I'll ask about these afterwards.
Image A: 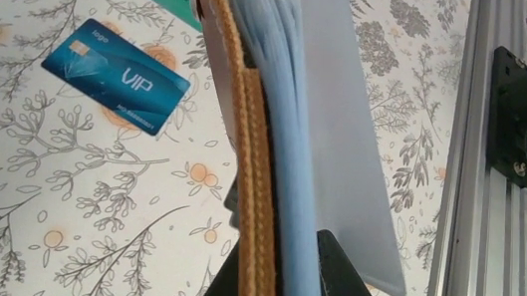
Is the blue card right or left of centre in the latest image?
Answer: Left.
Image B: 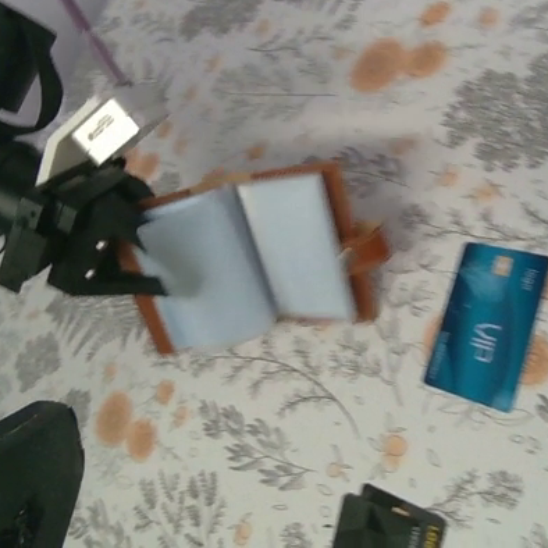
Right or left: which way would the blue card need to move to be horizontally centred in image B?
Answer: Left.
